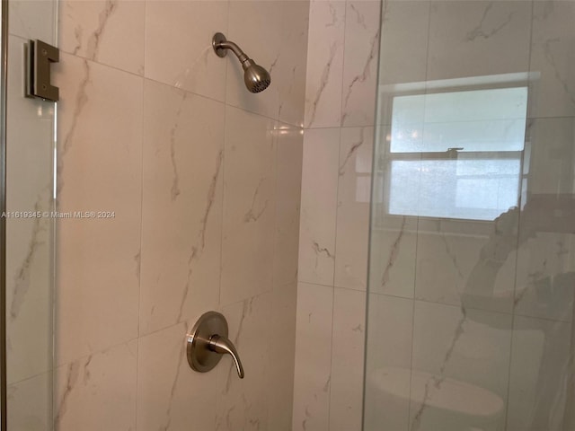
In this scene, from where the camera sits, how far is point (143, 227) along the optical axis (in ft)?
3.22

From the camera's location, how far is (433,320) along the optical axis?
129 cm

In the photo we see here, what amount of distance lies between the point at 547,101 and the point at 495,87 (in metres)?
0.14

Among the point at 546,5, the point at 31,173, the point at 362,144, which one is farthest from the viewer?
the point at 362,144

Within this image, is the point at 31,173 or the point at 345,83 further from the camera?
the point at 345,83

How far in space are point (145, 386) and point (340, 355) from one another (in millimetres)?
860

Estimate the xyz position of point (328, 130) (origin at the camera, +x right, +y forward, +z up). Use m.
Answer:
(0.17, 1.64, 0.34)

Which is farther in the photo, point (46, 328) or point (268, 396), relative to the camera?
point (268, 396)

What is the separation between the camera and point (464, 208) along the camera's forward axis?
1222 millimetres

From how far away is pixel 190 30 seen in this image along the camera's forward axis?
3.52ft

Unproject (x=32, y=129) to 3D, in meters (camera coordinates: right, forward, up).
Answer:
(-0.46, 0.74, 0.16)

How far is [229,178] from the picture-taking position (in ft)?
4.14

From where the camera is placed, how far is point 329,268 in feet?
5.44

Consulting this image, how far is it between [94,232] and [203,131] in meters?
0.42

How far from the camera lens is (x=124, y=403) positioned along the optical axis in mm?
968

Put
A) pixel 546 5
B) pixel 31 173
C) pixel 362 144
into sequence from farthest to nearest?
1. pixel 362 144
2. pixel 546 5
3. pixel 31 173

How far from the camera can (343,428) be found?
165cm

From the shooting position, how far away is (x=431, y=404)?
1308mm

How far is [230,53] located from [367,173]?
676mm

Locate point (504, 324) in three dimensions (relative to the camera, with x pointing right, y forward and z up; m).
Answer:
(0.64, 1.20, -0.32)

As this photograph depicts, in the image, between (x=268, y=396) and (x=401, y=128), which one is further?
(x=268, y=396)

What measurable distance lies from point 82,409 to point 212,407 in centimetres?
48

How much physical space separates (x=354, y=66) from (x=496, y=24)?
21.1 inches
